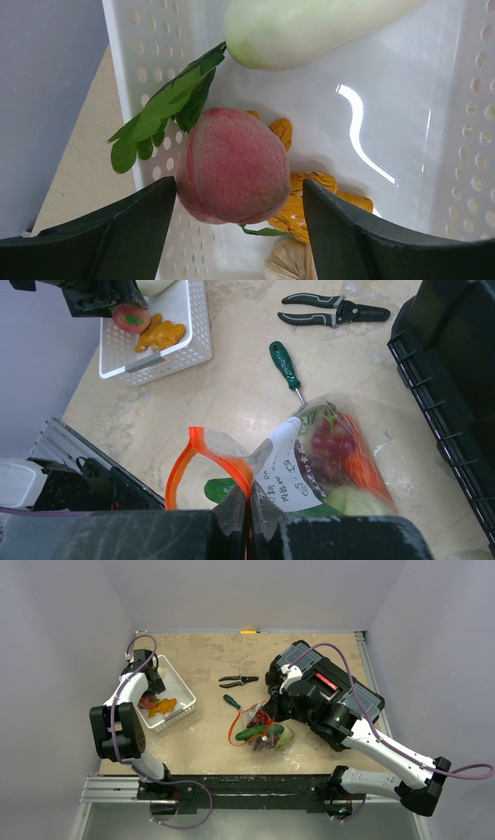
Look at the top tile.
In this wrist-cam shot, is the pale green-white vegetable seen at (304, 28) right of the fingers? Answer yes or no.
yes
The white basket seen at (461, 117) — left of the gripper or not? Answer yes or no.
no
Let me know the depth of the white basket seen at (461, 117).
roughly 162 mm
Is the pink-red peach seen at (233, 167) positioned less than 10 mm from the arm's fingertips? Answer yes or no.
no
